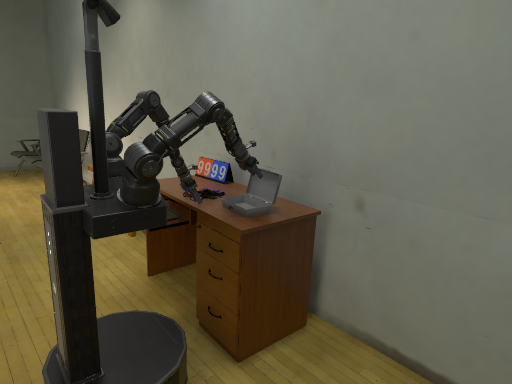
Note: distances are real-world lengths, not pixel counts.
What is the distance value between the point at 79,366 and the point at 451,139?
1804mm

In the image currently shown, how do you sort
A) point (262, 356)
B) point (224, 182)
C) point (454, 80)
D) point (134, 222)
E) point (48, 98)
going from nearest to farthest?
point (134, 222)
point (454, 80)
point (262, 356)
point (224, 182)
point (48, 98)

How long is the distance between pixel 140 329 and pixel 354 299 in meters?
1.20

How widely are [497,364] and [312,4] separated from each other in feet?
6.66

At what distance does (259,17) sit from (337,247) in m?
1.58

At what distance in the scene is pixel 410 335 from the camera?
1.79m

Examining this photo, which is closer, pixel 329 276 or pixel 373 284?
pixel 373 284

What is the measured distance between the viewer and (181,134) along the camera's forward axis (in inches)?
46.80

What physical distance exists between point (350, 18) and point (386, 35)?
23.9 cm

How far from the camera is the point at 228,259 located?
171.2 centimetres

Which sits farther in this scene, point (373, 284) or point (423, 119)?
point (373, 284)

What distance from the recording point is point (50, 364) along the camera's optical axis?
1.42 meters

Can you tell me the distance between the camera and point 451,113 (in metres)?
1.51

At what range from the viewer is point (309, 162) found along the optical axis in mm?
2123

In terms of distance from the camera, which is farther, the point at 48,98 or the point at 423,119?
the point at 48,98

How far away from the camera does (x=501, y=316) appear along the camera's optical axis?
4.835 feet

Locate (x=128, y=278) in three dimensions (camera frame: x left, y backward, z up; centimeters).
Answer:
(97.4, -260.4, -66.0)

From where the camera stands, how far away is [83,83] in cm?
494.6

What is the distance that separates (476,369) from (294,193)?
1303 millimetres

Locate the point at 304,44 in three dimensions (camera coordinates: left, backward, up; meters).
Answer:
(-0.289, -2.028, 0.877)

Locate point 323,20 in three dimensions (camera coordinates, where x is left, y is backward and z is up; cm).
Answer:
(-37.9, -191.2, 96.2)

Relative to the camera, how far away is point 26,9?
5645 millimetres

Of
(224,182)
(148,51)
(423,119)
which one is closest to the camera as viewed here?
(423,119)
